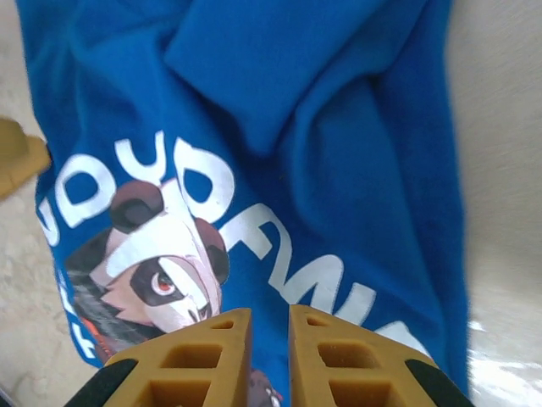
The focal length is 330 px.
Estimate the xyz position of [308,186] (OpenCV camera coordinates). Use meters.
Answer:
(0.014, -0.005, 0.118)

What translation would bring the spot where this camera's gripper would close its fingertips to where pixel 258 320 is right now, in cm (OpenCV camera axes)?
(-0.4, 0.7, 2.2)

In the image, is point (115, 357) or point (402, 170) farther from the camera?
point (402, 170)

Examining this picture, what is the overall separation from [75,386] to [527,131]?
35.5cm

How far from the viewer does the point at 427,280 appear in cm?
11.3

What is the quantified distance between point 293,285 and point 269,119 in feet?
0.196

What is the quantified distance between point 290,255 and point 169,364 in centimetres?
6.3

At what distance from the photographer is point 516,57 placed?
4.06 inches

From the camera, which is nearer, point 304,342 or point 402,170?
point 304,342

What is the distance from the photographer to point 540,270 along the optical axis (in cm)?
10.5

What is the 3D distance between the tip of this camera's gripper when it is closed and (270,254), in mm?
28

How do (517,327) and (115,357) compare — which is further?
(517,327)

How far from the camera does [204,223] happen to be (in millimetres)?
115

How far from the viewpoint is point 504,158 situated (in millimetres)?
107

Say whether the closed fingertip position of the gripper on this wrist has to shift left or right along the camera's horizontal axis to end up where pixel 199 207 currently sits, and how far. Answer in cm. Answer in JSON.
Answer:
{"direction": "left", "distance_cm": 2.5}

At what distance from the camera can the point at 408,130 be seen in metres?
0.113

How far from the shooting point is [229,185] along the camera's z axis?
4.40 inches

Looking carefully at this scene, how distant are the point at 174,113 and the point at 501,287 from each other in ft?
0.409

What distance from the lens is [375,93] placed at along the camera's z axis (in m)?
0.116

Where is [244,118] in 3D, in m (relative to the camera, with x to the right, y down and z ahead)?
(-0.009, -0.029, 0.116)

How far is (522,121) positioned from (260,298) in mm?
102

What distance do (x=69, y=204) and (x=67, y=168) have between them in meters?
0.017

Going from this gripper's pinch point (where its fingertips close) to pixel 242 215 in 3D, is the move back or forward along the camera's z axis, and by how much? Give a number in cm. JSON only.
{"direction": "forward", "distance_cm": 1.9}

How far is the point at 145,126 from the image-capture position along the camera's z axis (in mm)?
148

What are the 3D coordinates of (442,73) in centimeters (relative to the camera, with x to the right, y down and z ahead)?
(5.7, -4.2, 10.8)
